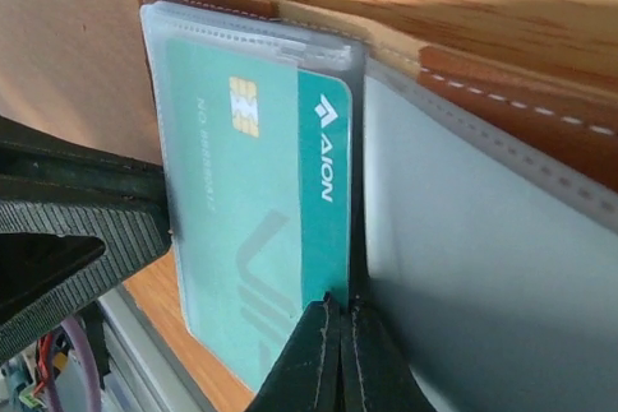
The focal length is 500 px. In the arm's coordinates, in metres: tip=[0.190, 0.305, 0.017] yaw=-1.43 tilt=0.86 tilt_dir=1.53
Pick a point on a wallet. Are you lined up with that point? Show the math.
Wallet: pixel (558, 273)
Where the gripper would land if lowered straight down: (372, 309)
Gap right in the picture ≈ 0.037 m
Gap up in the picture ≈ 0.028 m
Picture right, in the arm's axes = (cos(yaw), sin(yaw)) = (cos(-1.43), sin(-1.43)) = (0.140, -0.990)
Picture up, in the arm's axes = (-sin(yaw), cos(yaw)) = (0.990, 0.140)
Move = gap right × picture right + gap up × picture up = 0.037 × (0.140, -0.990) + 0.028 × (0.990, 0.140) = (0.033, -0.033) m
Target = tip + move = (0.190, 0.305) + (0.033, -0.033) = (0.223, 0.272) m
Distance to move = √(0.033² + (-0.033)²) = 0.047 m
Lined up (within 0.02 m)? 0.047 ≥ 0.02, so no
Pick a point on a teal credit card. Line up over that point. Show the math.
Teal credit card: pixel (254, 128)
Where the gripper would land if lowered straight down: (372, 309)
Gap right in the picture ≈ -0.020 m
Gap up in the picture ≈ 0.035 m
Picture right, in the arm's axes = (cos(yaw), sin(yaw)) = (cos(-1.43), sin(-1.43)) = (0.140, -0.990)
Picture up, in the arm's axes = (-sin(yaw), cos(yaw)) = (0.990, 0.140)
Move = gap right × picture right + gap up × picture up = -0.020 × (0.140, -0.990) + 0.035 × (0.990, 0.140) = (0.032, 0.025) m
Target = tip + move = (0.190, 0.305) + (0.032, 0.025) = (0.222, 0.330) m
Distance to move = √(0.032² + 0.025²) = 0.041 m
Lined up before the move (within 0.02 m)? 0.041 ≥ 0.02, so no
